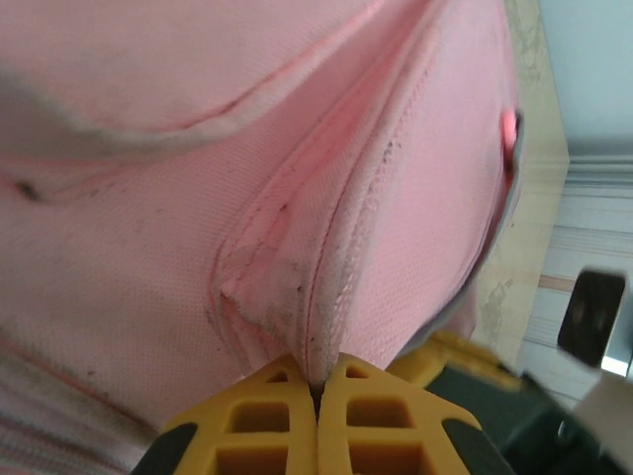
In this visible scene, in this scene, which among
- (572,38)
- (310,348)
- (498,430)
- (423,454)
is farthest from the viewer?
(572,38)

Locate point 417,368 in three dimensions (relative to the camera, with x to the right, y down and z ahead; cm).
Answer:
(3.9, 4.9, 14.1)

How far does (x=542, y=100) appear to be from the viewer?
0.560 meters

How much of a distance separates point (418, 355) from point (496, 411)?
31 millimetres

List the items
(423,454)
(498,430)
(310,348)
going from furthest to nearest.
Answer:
(498,430)
(310,348)
(423,454)

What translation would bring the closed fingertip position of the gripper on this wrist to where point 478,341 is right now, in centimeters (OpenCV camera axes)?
(21.2, 10.3, 39.9)

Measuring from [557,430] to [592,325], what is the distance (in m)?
0.051

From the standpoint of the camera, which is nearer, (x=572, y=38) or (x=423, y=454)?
(x=423, y=454)

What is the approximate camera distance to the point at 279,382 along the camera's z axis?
3.14 inches

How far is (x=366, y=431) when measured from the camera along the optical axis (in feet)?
0.200

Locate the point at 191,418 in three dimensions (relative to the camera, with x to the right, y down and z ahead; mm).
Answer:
(-21, 32, 66)

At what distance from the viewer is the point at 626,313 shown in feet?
0.485

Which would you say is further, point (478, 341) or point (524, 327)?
point (524, 327)

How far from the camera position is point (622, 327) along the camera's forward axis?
0.147m

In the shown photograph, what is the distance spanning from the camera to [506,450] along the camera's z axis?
0.130 m

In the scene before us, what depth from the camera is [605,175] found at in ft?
2.421

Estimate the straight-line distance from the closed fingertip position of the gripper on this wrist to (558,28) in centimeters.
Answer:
71.8

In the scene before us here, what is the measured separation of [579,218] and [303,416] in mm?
843

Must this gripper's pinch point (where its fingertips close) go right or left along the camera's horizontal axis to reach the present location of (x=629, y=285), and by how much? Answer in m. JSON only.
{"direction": "right", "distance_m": 0.124}

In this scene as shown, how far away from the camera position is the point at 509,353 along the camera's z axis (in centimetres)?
61.0

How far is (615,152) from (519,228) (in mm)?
384

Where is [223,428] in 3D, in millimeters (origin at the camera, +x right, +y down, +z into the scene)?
(-15, 32, 64)

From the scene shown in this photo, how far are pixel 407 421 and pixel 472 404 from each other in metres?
0.083

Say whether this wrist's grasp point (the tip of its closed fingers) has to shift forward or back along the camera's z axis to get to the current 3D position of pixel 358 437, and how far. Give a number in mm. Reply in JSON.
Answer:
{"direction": "back", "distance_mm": 34}

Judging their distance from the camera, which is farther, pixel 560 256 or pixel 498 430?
pixel 560 256

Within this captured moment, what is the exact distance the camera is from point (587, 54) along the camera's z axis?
608 millimetres

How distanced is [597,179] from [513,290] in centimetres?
35.8
